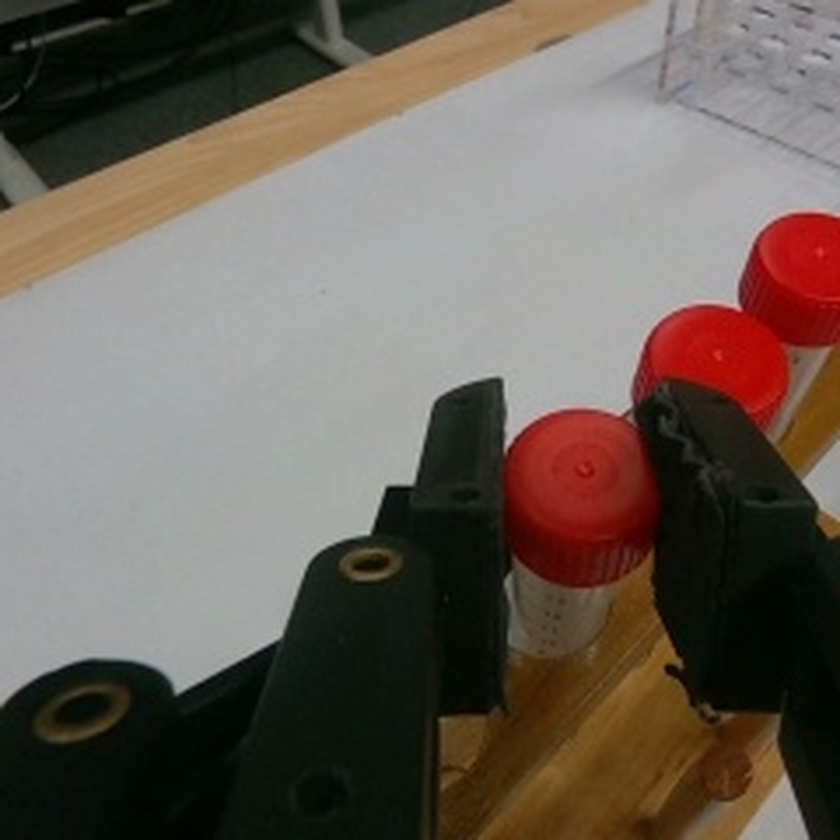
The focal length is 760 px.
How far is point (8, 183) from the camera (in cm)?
138.1
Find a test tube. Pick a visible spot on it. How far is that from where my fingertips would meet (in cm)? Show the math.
Where the fingertips would meet: pixel (572, 471), depth: about 11.4 cm
Test tube: pixel (813, 271), depth: about 11.8 cm
Ahead = object depth - fingertip depth = 11.8 - 11.4 = 0.4 cm
Right of the fingertips: about 3.8 cm
Down from the fingertips: about -3.1 cm
Straight-line distance = sqrt(ahead^2 + right^2 + down^2) = sqrt(0.4^2 + 3.8^2 + (-3.1)^2) = 4.9 cm
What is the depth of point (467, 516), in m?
0.07
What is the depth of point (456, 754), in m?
0.12
